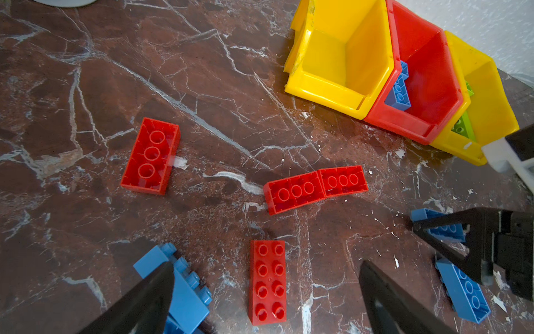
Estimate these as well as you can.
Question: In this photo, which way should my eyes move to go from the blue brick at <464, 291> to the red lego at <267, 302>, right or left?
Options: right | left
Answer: left

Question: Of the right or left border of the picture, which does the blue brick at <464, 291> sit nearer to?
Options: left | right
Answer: right

